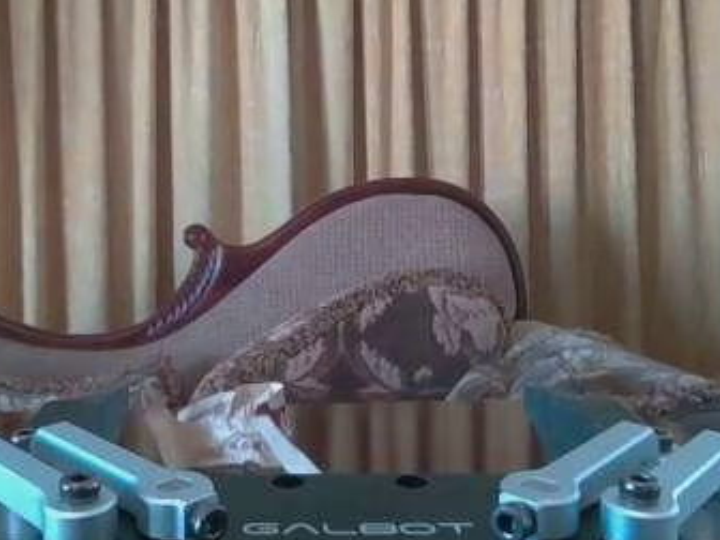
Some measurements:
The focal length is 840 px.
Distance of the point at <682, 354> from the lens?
2.805 meters
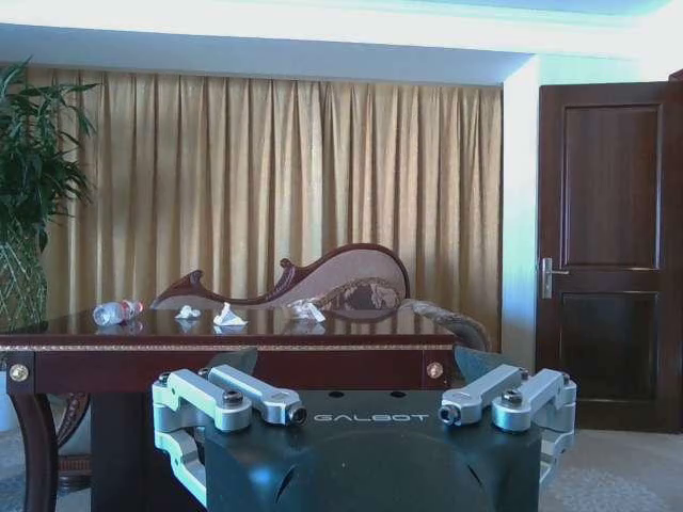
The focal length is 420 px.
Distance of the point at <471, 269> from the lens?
3.396 meters
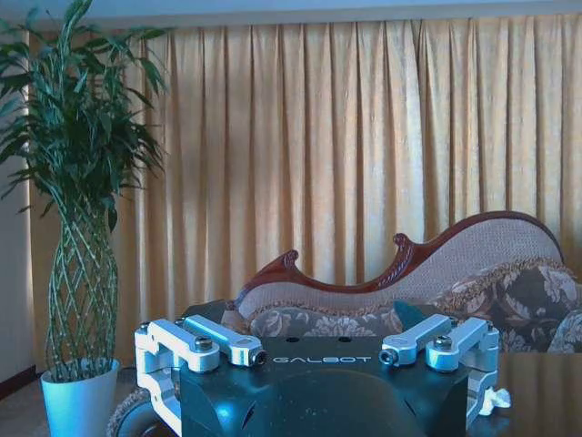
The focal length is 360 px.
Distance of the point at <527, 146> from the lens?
2.330 meters
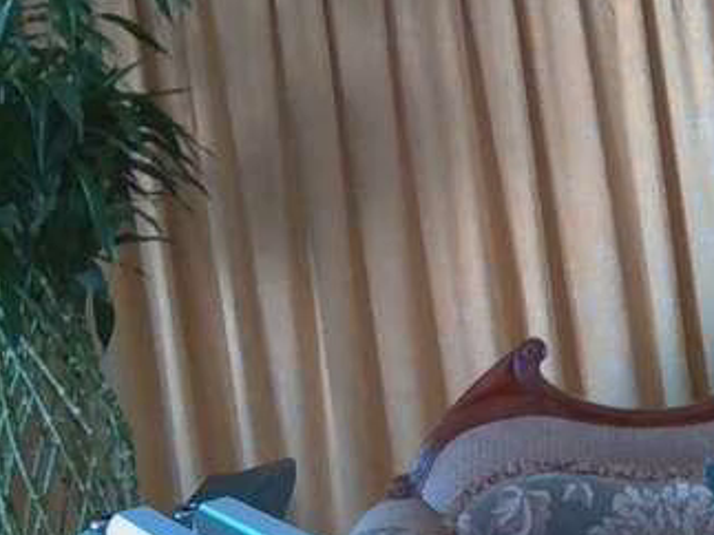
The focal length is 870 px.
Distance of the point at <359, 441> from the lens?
2.501 meters
